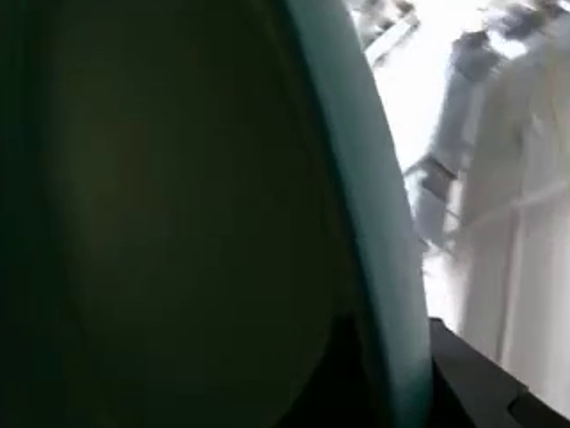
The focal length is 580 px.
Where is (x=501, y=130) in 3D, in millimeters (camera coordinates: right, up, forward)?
(1395, 537, 3589)

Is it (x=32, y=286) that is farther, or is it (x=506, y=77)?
(x=506, y=77)

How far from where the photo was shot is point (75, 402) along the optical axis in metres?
0.192

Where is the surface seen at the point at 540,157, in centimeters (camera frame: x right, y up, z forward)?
(144.4, 32.3, 311.6)

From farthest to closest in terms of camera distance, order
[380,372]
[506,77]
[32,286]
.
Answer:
[506,77] → [32,286] → [380,372]

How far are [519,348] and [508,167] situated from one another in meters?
1.229

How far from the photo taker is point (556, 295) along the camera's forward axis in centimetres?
249.9

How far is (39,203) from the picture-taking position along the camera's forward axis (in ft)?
0.635

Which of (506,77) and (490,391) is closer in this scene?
(490,391)

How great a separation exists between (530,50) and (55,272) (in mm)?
4101

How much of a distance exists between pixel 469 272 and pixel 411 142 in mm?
1140

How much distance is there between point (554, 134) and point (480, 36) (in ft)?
3.901

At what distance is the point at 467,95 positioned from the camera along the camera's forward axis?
4.089 metres

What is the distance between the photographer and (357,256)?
6.9 cm

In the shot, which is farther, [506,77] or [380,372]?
[506,77]

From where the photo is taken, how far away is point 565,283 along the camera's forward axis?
98.13 inches

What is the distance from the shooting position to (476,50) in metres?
4.020

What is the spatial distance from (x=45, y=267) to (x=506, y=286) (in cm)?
292.6

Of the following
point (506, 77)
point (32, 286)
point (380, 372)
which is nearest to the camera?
point (380, 372)

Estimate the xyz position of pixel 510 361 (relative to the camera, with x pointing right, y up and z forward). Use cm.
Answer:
(105.4, -68.7, 254.5)

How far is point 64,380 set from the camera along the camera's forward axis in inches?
7.63

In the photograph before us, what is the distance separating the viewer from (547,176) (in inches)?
117.36
